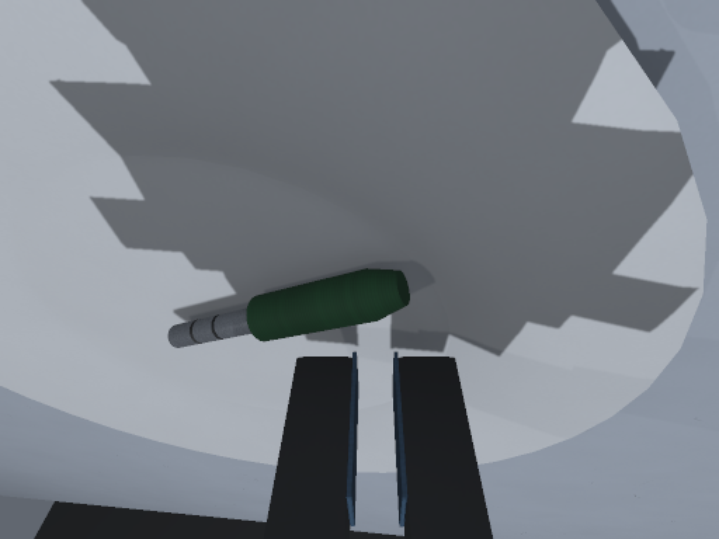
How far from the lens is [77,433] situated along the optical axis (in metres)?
0.232

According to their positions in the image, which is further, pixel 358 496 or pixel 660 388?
pixel 358 496

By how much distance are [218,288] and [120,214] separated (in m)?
0.027

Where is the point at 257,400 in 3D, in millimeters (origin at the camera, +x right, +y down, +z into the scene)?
(-40, 51, 147)

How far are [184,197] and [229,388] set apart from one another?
0.091 metres

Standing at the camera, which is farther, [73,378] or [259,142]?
[73,378]

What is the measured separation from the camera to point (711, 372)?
104 millimetres

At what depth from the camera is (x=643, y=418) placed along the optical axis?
13.1cm

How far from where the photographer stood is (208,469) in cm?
26.9

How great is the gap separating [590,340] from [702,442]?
113mm

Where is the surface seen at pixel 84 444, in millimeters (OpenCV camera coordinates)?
(-183, 117, 253)

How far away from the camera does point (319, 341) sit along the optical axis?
0.353 feet

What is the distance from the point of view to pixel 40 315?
111 mm

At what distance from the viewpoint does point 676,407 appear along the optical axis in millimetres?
122

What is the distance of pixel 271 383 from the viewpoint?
133 mm

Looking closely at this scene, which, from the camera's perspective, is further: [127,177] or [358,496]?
[358,496]

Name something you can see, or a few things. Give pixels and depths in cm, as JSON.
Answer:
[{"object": "plate", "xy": [330, 177], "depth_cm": 6.2}, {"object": "plug", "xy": [304, 309], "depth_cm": 7.9}]

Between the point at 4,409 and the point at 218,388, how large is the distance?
163mm
